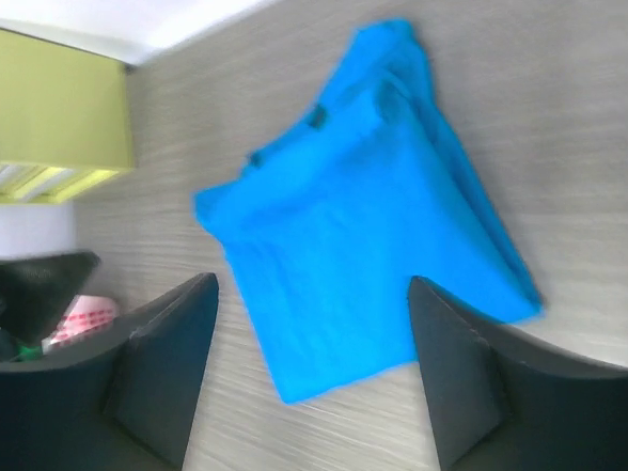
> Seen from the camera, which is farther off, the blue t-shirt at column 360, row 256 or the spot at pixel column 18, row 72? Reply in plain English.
Out of the blue t-shirt at column 360, row 256 and the spot at pixel column 18, row 72, the one further from the camera is the spot at pixel column 18, row 72.
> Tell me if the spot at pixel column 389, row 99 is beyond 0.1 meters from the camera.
yes
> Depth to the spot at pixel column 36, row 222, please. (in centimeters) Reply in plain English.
The camera is separated from the spot at pixel column 36, row 222 by 72.8 centimeters.
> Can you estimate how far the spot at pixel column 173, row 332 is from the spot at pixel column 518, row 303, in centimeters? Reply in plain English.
A straight line from the spot at pixel column 518, row 303 to the spot at pixel column 173, row 332 would be 20.2 centimeters long.
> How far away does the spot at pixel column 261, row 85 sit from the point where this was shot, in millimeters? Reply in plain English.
From the lens, the spot at pixel column 261, row 85 is about 387 millimeters away.
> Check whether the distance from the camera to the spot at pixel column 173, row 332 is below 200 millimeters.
yes
